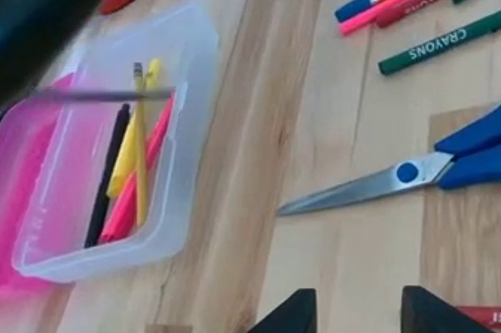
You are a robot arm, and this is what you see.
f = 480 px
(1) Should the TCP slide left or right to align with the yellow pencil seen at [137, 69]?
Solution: Left, judging by the image.
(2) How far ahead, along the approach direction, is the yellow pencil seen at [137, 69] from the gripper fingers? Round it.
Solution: I'd say 34 centimetres.
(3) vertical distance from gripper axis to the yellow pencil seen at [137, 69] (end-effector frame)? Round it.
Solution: That's 4 centimetres up, gripper frame.
